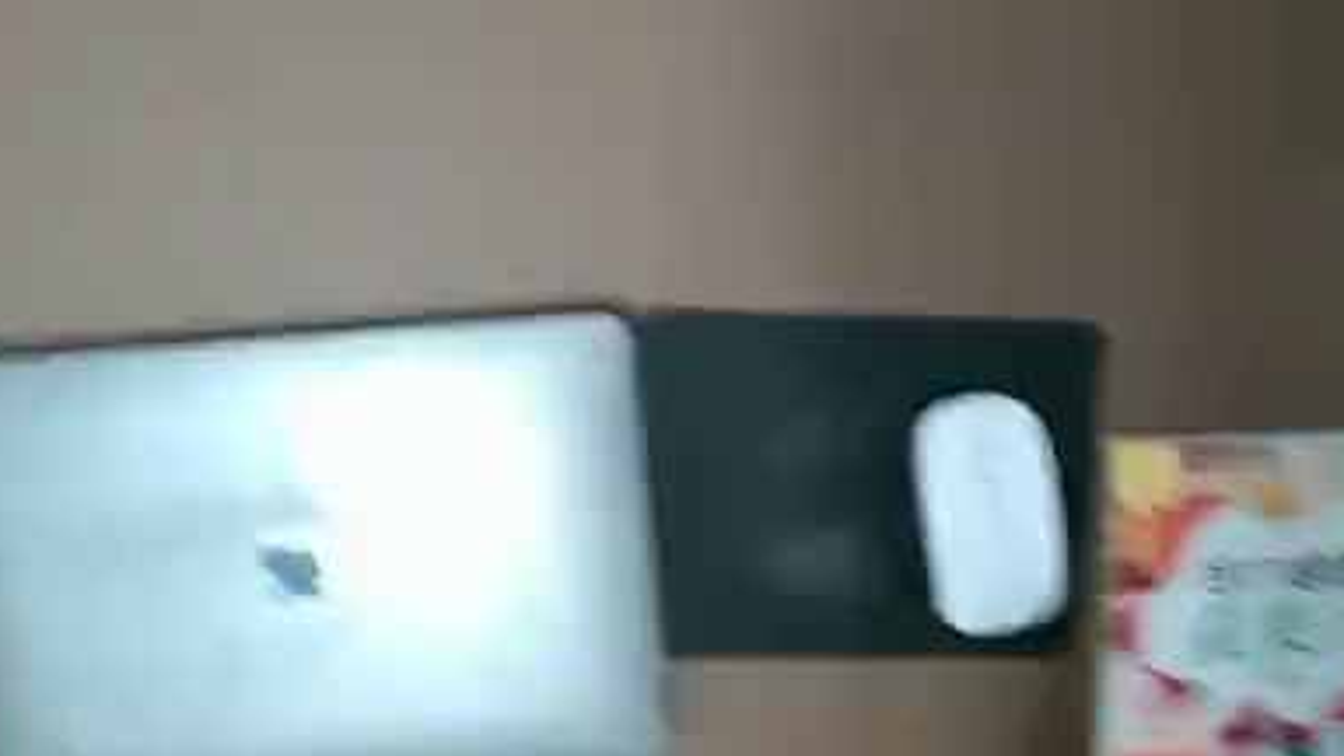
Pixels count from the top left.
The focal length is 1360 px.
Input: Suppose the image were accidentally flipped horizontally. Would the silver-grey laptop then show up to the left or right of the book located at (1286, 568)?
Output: Right
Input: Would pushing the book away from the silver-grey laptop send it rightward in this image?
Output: Yes
